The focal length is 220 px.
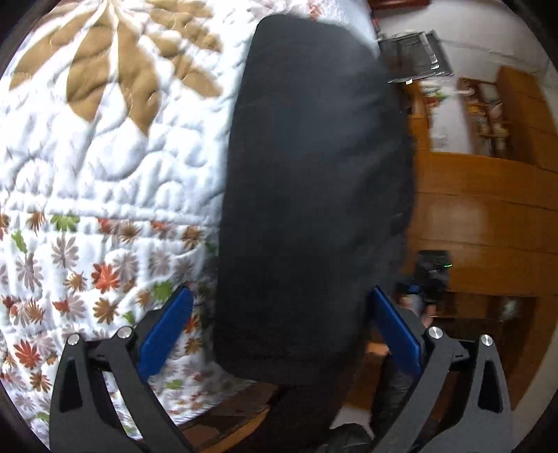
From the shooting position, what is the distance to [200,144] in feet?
0.31

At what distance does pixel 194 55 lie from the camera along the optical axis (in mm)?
79

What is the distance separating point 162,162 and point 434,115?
8.891 ft

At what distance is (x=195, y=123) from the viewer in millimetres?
89

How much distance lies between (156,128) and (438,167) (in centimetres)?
189.8

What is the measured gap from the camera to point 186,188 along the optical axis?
9.0 centimetres

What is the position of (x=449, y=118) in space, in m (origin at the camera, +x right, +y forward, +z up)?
(1.881, 1.596, 1.232)

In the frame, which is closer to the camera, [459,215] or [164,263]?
[164,263]

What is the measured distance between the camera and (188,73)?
0.260 feet

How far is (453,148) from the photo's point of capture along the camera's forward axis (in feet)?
5.33

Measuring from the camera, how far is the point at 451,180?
4.231 ft

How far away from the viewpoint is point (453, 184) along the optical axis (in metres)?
1.28

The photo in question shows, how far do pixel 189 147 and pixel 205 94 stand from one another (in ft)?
0.11

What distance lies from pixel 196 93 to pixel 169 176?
0.151 feet

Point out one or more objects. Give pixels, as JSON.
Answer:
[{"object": "black pants", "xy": [314, 195]}]

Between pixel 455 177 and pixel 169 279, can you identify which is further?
pixel 455 177

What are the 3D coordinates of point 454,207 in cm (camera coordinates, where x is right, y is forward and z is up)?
(137.9, 128.1, 17.0)

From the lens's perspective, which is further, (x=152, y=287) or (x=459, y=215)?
(x=459, y=215)
